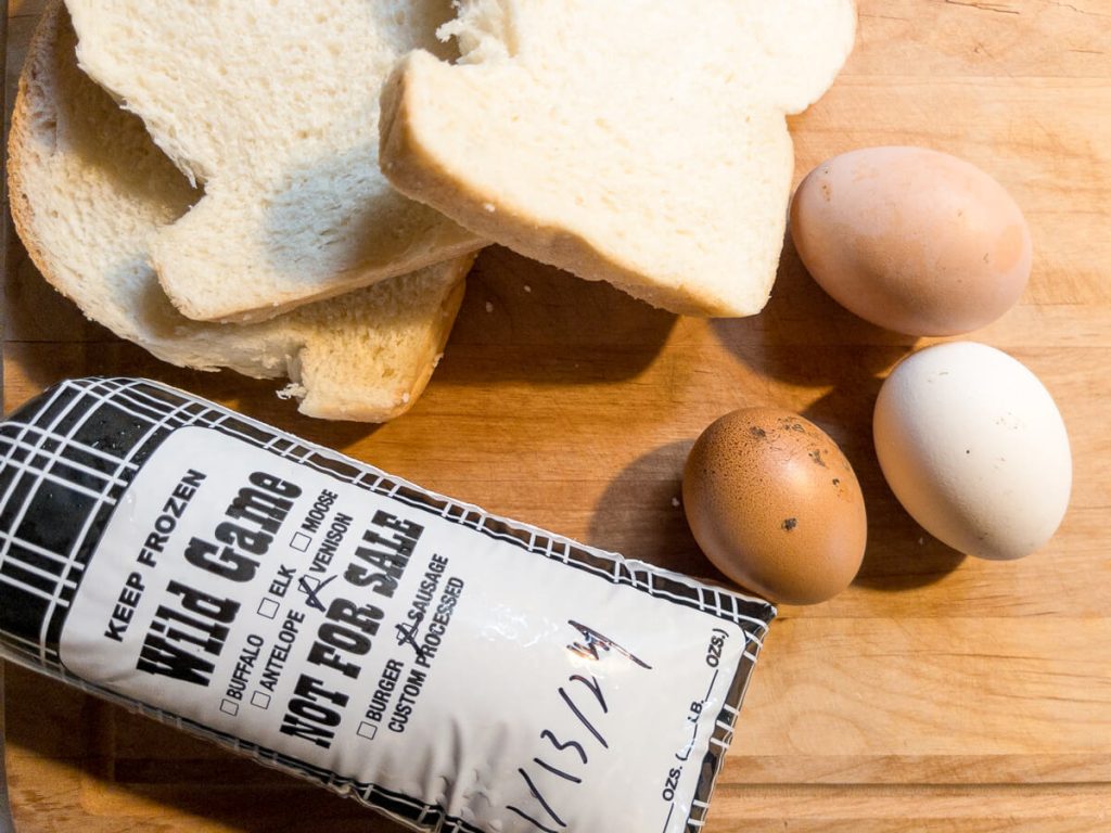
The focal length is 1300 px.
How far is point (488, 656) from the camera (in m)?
0.275
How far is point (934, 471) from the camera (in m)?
0.302
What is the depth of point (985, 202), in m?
0.305
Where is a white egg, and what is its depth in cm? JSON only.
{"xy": [974, 449], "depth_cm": 29.8}
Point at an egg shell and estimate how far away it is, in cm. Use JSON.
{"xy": [912, 239], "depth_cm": 30.0}
